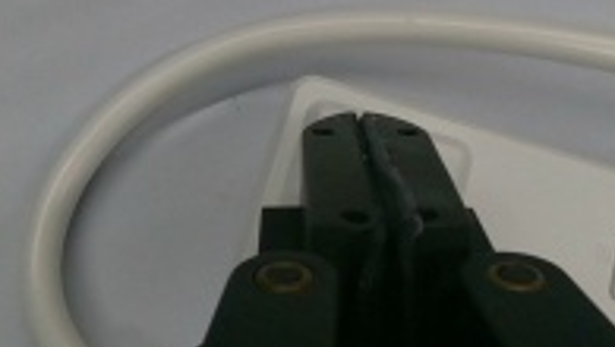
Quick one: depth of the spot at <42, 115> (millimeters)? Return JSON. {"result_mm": 140}
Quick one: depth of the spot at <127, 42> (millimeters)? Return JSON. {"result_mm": 144}
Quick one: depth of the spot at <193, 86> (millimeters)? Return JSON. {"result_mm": 144}
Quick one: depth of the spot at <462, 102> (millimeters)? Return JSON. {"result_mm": 147}
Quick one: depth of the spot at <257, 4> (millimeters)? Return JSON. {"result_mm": 148}
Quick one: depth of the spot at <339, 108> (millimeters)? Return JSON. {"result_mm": 104}
